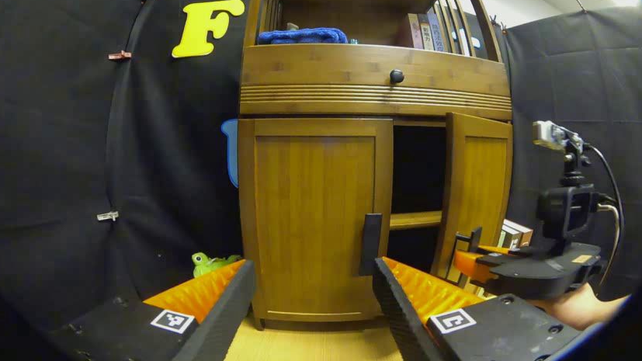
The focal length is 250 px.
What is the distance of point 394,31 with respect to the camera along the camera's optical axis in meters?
0.768

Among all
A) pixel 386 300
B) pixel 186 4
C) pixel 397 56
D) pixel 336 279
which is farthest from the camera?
pixel 186 4

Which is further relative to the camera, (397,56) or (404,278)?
(397,56)

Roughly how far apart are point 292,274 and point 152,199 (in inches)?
29.60

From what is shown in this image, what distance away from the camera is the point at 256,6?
0.422 metres

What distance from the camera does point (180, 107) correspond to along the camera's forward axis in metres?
0.829

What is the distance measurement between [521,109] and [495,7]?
2.659 ft

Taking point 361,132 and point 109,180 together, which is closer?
point 361,132

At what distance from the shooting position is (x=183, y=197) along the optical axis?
907 millimetres

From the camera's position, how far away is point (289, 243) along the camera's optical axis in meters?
0.486

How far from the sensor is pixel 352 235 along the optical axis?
484mm

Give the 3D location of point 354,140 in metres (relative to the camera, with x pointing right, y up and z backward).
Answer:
(0.062, 0.083, -0.448)

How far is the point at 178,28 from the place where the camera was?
0.751 metres

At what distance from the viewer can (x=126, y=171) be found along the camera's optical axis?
0.805 m

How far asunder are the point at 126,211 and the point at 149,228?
135 mm

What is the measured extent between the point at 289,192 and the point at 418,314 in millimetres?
393

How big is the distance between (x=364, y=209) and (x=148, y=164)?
0.878 meters

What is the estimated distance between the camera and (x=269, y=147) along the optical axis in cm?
44.8

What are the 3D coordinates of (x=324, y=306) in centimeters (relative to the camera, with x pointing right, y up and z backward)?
(1.1, -34.8, -53.2)

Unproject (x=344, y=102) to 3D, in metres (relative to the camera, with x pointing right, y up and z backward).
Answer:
(0.043, 0.161, -0.430)

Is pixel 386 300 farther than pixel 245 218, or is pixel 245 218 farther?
pixel 245 218

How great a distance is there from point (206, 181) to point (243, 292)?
34.74 inches

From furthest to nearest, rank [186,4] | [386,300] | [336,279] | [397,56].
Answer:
1. [186,4]
2. [336,279]
3. [397,56]
4. [386,300]
